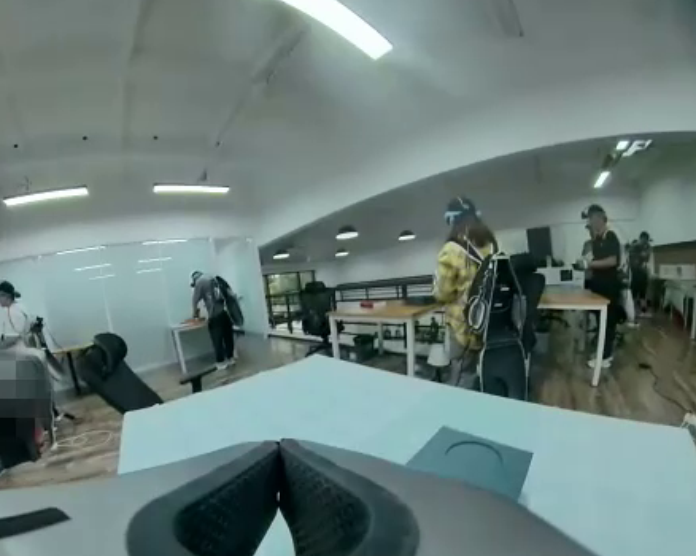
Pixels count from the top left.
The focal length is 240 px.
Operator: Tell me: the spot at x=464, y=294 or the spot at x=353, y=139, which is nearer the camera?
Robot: The spot at x=464, y=294.
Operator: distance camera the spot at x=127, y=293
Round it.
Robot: 10 ft.
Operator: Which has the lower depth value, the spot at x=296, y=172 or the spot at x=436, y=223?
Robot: The spot at x=296, y=172.
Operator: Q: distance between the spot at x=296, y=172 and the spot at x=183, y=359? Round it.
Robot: 13 ft.
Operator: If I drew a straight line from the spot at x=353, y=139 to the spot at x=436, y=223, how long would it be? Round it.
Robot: 13 ft.
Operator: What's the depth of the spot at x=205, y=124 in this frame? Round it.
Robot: 10 ft.
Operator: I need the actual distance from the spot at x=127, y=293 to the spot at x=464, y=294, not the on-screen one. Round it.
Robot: 16 ft.
